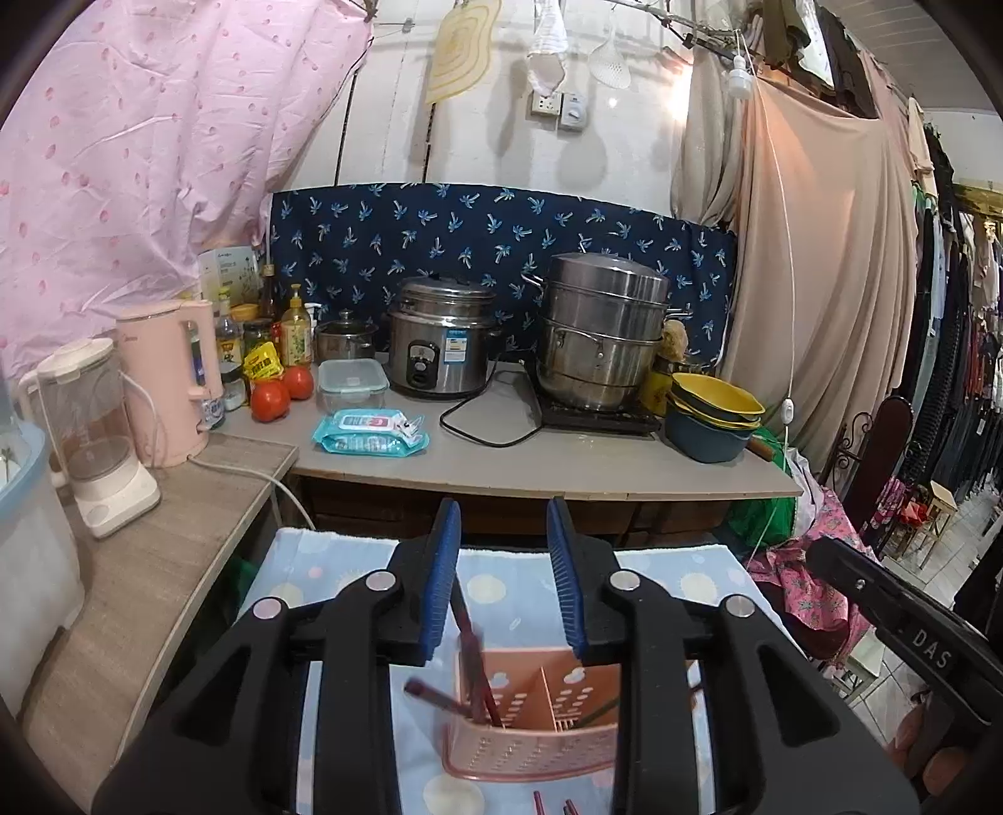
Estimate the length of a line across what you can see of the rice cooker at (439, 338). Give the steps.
Physical span ≈ 21.8 cm
Edge pixels: (390, 335), (486, 342)
Apparent span = sqrt((486 - 390)^2 + (342 - 335)^2) = 96 px
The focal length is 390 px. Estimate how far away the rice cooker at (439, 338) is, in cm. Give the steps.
Distance = focal length * physical span / apparent span = 390 * 21.8 / 96 = 88.6 cm
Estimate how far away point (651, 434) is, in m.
0.865
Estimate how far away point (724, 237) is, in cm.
99.1
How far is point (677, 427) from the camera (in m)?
0.795
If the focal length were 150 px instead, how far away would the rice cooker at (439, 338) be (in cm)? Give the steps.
Distance = focal length * physical span / apparent span = 150 * 21.8 / 96 = 34.1 cm
